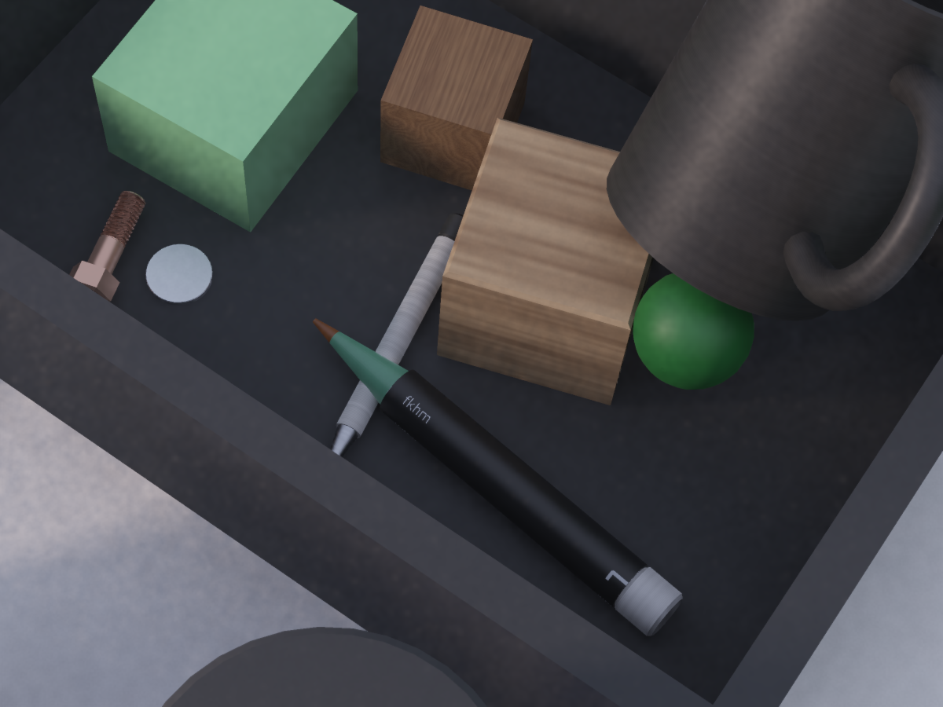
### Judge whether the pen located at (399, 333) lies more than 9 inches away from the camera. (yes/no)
yes

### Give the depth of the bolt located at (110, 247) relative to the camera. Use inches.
~23.1 inches

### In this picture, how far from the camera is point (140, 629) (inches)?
~21.8 inches

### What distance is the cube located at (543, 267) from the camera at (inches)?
~21.4 inches

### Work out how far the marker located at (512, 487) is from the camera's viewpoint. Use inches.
~21.9 inches

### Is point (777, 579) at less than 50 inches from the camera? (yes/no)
yes

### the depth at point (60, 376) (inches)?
~21.3 inches

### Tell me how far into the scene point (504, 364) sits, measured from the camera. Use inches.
~22.8 inches

